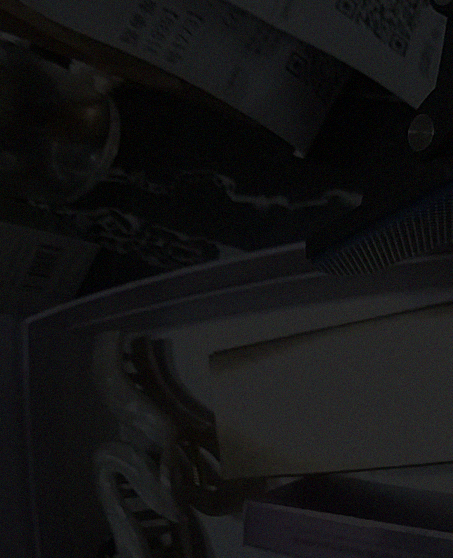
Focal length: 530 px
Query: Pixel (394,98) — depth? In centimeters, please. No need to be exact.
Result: 21
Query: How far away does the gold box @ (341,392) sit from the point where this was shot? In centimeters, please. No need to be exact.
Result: 15
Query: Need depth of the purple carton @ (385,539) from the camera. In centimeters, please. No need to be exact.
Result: 13
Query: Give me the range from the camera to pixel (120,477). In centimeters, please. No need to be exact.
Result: 20
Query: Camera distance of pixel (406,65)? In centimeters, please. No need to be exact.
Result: 18
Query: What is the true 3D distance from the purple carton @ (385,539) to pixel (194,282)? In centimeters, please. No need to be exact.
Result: 10
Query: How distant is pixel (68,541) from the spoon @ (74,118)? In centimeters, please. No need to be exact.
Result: 22
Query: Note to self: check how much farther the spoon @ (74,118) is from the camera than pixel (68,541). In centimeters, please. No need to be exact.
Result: 7
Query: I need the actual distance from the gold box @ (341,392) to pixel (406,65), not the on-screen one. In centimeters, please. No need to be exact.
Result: 12
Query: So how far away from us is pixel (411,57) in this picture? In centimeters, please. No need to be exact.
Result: 18
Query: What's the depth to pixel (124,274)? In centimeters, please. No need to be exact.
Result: 27
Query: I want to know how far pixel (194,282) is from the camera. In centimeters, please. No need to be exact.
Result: 18
